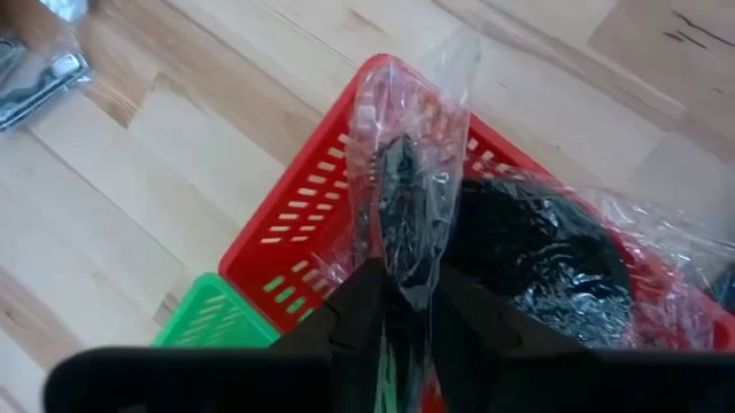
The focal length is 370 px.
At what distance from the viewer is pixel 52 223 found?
24.6cm

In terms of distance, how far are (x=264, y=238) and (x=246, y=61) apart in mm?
109

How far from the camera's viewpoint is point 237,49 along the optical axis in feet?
0.681

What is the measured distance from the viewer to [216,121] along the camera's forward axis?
0.701 feet

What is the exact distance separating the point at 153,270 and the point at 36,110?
130 millimetres

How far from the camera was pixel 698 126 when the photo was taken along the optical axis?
0.531 feet

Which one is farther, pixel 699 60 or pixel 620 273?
pixel 699 60

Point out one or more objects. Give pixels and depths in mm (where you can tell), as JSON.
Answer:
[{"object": "red tray", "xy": [301, 218], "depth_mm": 170}, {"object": "clear bag", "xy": [404, 161]}]

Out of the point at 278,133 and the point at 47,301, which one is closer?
the point at 278,133

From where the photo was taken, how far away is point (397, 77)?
124 millimetres

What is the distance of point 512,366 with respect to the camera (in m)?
0.054

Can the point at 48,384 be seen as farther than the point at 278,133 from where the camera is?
No

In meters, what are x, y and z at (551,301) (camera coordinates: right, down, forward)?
(0.061, 0.031, 0.122)

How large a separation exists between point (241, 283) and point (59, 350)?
198mm

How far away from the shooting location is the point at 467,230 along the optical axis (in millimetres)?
129

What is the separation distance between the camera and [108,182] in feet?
0.766

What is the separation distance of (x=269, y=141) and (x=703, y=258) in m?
0.218

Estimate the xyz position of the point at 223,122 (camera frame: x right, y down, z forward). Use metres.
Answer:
(-0.083, -0.049, 0.213)
